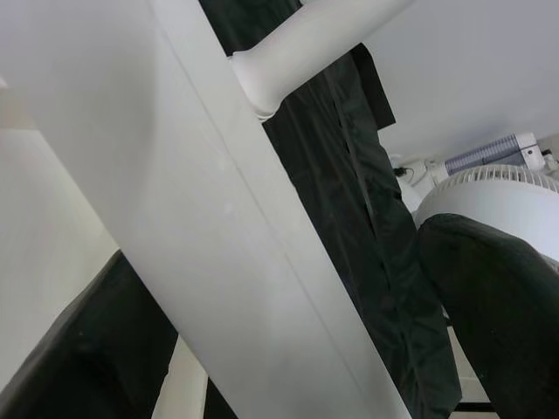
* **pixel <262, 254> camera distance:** 6.1 centimetres
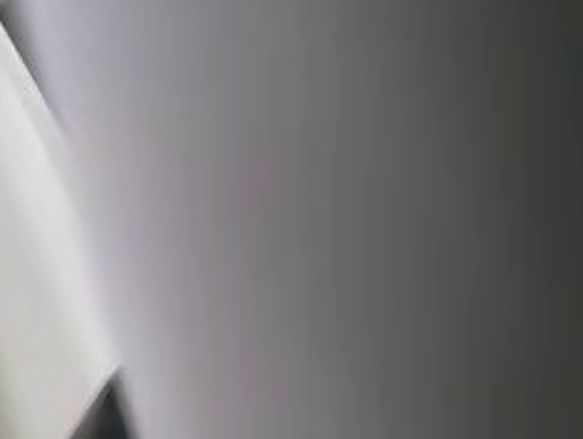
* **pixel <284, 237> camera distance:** 5.2 centimetres
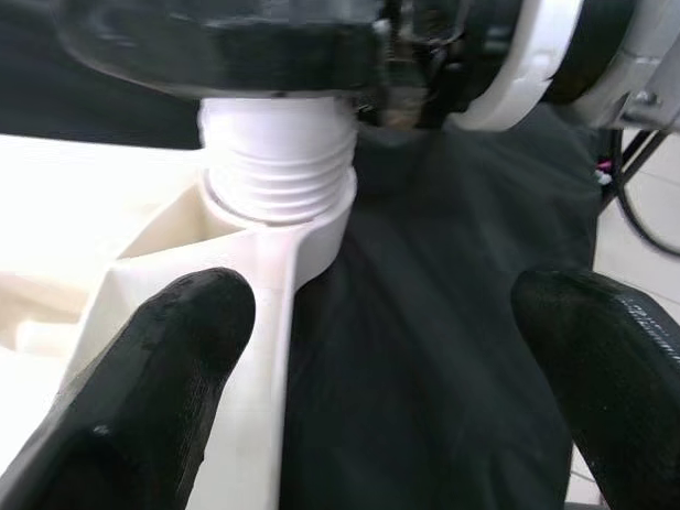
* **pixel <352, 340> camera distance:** 18.1 centimetres
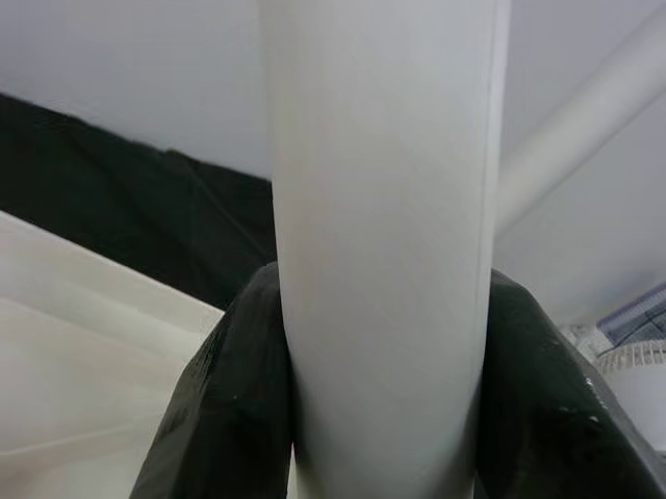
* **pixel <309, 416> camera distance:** 6.5 centimetres
